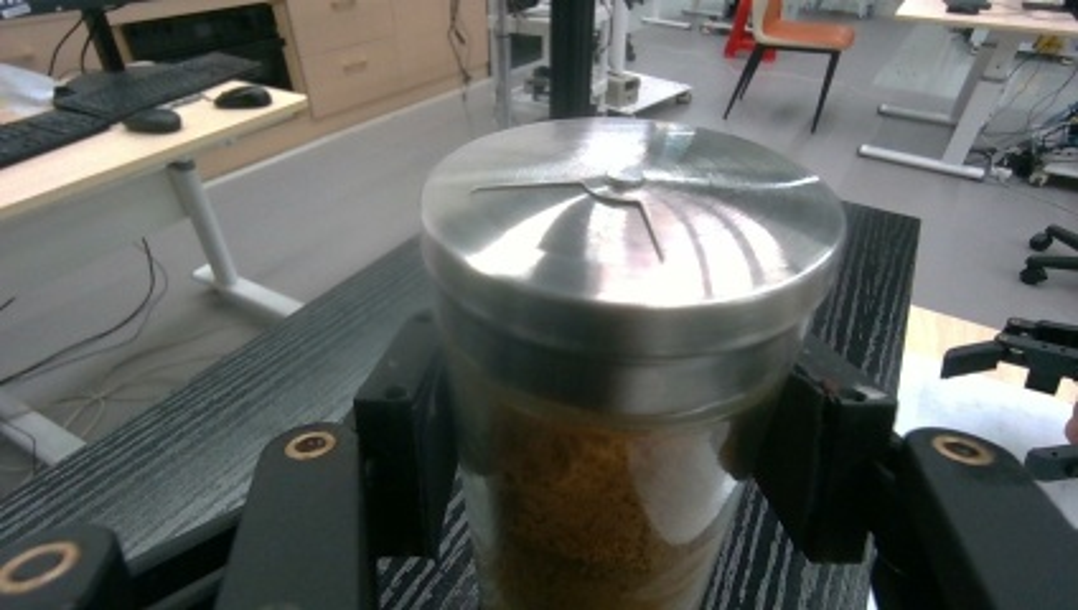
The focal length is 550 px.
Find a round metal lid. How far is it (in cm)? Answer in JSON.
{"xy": [634, 237], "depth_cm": 6.1}
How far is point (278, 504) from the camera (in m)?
0.057
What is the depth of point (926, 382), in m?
0.484
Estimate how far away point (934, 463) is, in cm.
6.2
